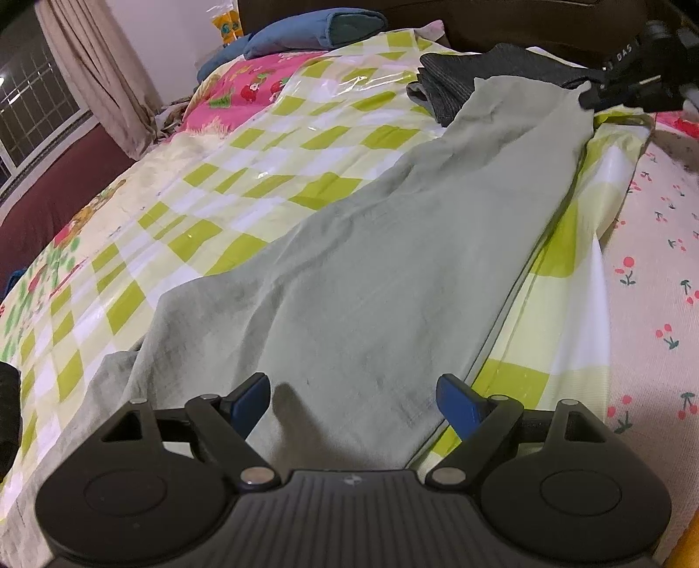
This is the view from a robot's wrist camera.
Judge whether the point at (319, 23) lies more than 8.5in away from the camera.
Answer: Yes.
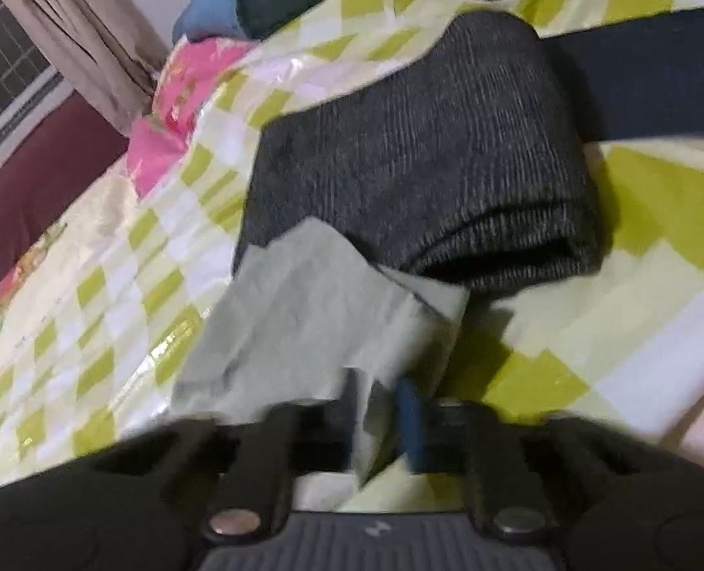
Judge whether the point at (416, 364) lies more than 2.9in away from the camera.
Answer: Yes.
